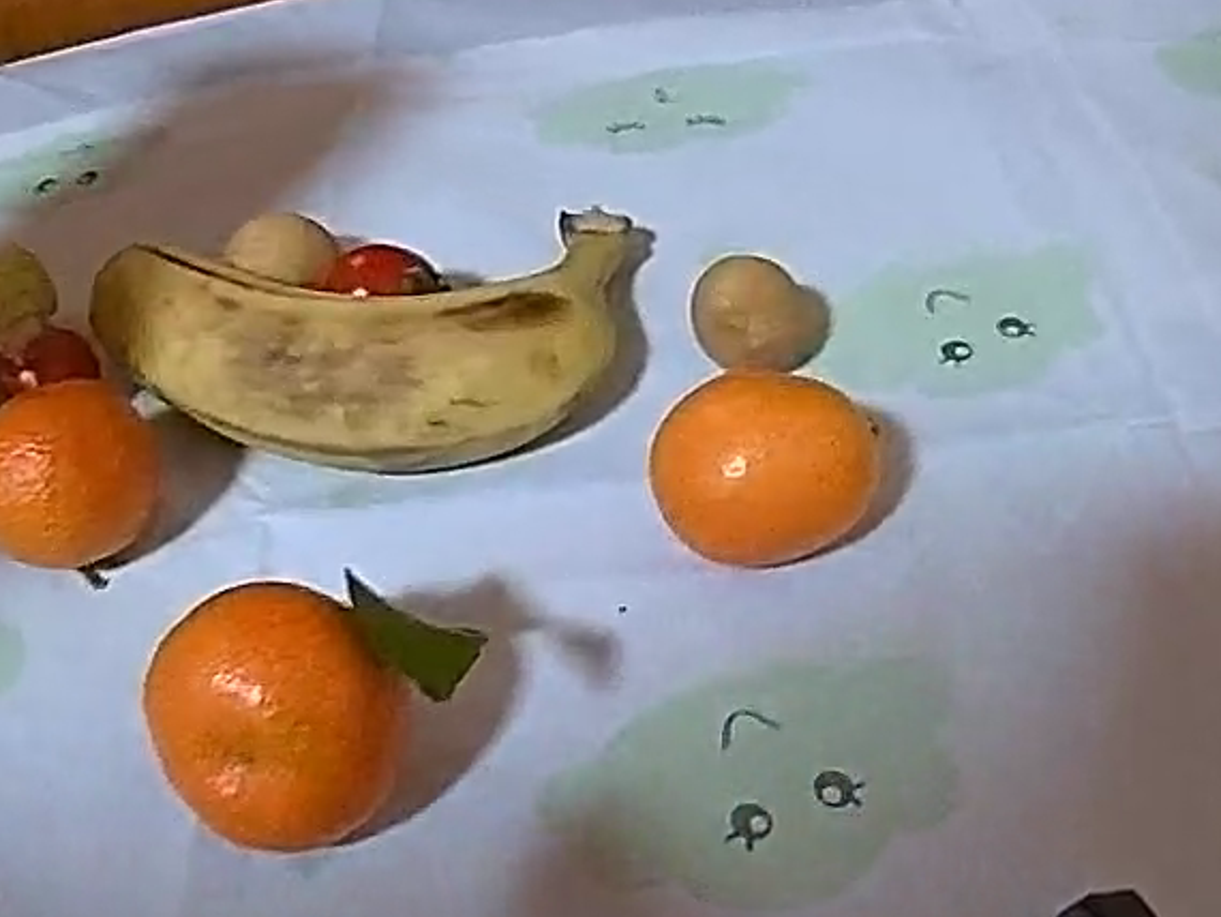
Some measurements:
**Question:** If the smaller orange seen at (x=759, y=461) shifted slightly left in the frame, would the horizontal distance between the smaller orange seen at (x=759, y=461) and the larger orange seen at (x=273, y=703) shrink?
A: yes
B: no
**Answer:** A

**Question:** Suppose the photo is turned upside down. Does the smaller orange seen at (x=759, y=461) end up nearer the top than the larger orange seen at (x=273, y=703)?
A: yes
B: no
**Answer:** B

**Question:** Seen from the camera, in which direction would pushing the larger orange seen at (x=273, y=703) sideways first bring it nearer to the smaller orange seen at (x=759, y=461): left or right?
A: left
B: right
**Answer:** B

